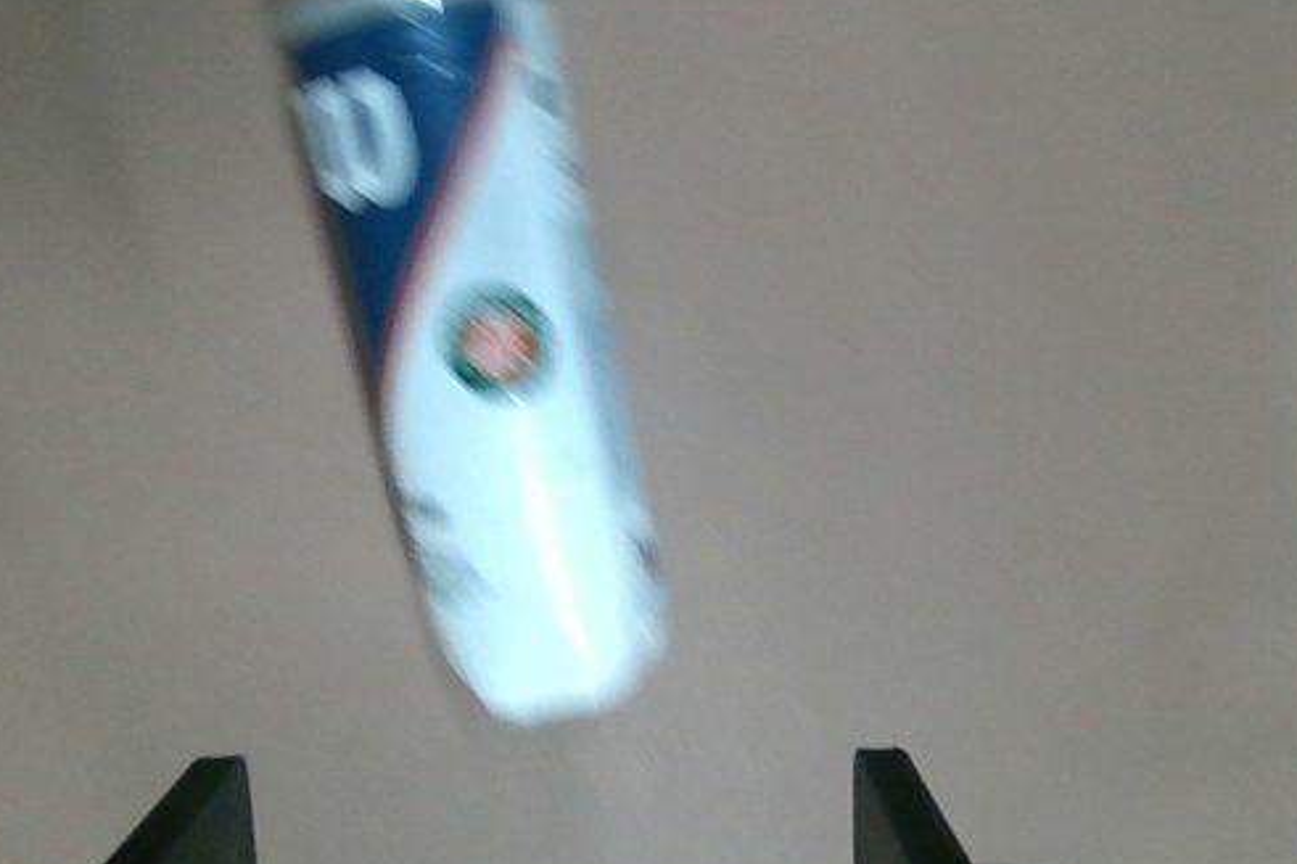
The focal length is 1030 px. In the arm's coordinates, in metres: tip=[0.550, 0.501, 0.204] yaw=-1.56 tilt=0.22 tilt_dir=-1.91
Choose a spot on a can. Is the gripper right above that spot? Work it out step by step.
Can: at (479, 445)
Going straight down, the gripper lands at: (480, 511)
Error right in the image ≈ 0.001 m
Error up in the image ≈ 0.020 m
Image right, in the arm's axes = (cos(yaw), sin(yaw)) = (cos(-1.56), sin(-1.56)) = (0.011, -1.000)
Image up, in the arm's axes = (-sin(yaw), cos(yaw)) = (1.000, 0.011)
Move = error right * image right + error up * image up = 0.001 * (0.011, -1.000) + 0.020 * (1.000, 0.011) = (0.020, -0.001) m
New position = tip + move = (0.550, 0.501) + (0.020, -0.001) = (0.570, 0.500) m
Length of the move = sqrt(0.020^2 + (-0.001)^2) = 0.02002 m
Lined up (within 0.02 m)? 0.02002 >= 0.02, so no
